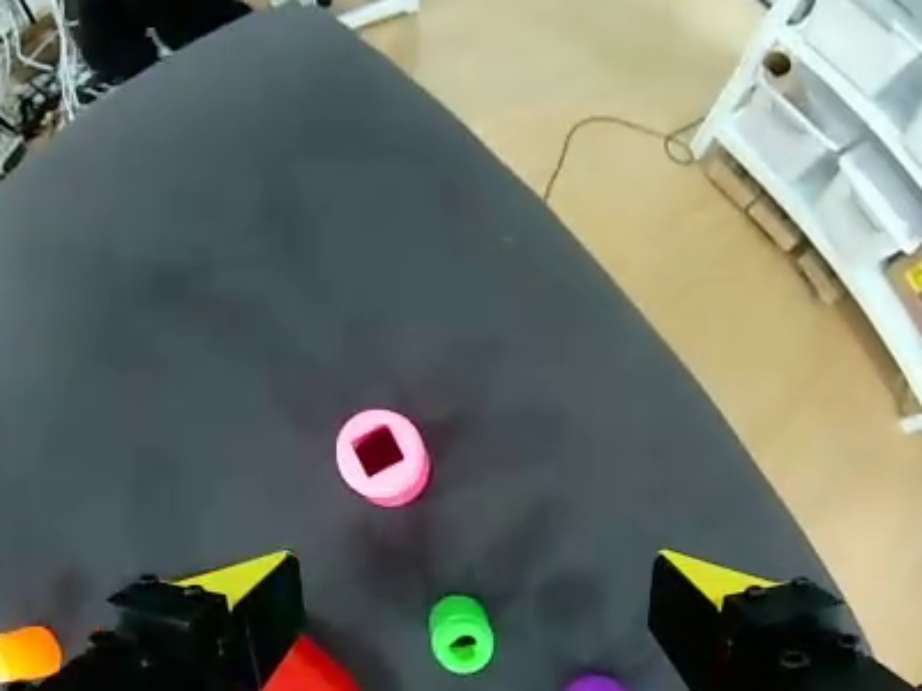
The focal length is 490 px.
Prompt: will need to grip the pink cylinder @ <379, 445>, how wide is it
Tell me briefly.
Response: The true width of the pink cylinder @ <379, 445> is 0.036 m.

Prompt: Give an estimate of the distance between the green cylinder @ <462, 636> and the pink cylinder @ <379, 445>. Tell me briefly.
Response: The distance from the green cylinder @ <462, 636> to the pink cylinder @ <379, 445> is 0.088 m.

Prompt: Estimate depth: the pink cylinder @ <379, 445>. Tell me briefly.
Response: The distance from the camera to the pink cylinder @ <379, 445> is 0.200 m.

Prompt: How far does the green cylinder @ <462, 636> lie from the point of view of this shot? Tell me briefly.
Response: Looking through the camera, the green cylinder @ <462, 636> is about 0.185 m away.

